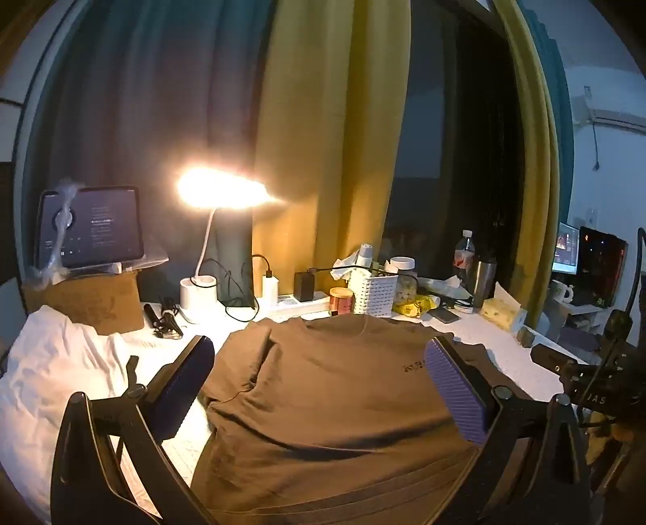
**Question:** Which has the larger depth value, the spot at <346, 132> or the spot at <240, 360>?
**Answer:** The spot at <346, 132>

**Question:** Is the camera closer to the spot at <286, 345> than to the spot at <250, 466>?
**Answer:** No

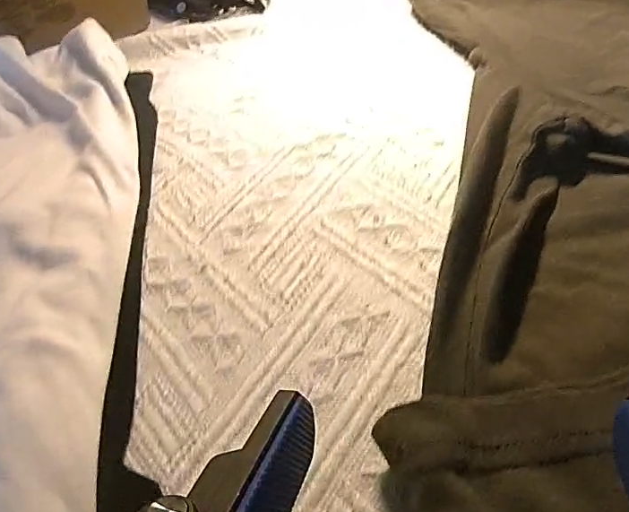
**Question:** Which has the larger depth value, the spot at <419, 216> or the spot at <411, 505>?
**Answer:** The spot at <419, 216>

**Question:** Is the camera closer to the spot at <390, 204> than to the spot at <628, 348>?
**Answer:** No

